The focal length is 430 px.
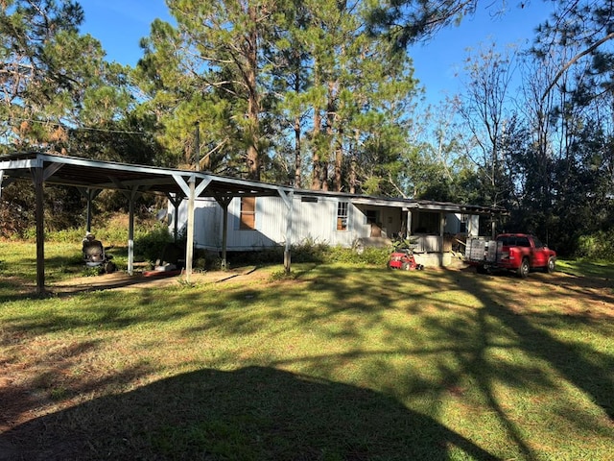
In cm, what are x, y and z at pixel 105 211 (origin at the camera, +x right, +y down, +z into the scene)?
(-1100, -102, 2366)

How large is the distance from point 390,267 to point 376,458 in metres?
12.9

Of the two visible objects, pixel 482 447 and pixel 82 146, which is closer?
pixel 482 447

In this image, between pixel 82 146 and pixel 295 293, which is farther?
pixel 82 146

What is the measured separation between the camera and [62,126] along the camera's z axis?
20.5 metres

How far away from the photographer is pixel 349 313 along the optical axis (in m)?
7.86

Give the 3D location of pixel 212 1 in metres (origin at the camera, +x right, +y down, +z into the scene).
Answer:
(-3.78, -9.15, 17.38)

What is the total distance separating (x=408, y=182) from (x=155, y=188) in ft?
71.6

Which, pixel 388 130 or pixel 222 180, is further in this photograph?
pixel 388 130

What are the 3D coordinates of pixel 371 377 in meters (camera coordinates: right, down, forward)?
(0.70, 1.59, 4.68)

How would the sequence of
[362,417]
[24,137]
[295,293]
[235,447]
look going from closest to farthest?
1. [235,447]
2. [362,417]
3. [295,293]
4. [24,137]

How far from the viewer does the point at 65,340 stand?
5.60 m

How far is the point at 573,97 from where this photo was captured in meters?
9.38

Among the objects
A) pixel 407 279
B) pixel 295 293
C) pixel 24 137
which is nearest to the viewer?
pixel 295 293

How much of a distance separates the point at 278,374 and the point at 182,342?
1.70 meters

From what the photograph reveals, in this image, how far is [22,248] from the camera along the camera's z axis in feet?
57.0

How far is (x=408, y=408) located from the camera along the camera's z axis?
3941 millimetres

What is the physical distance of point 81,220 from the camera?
2302 cm

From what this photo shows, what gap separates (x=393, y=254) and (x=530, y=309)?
24.2 feet

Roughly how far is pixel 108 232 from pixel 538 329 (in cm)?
2022

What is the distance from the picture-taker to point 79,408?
366 centimetres

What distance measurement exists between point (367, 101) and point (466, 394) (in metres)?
19.6

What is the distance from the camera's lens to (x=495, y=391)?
446 centimetres
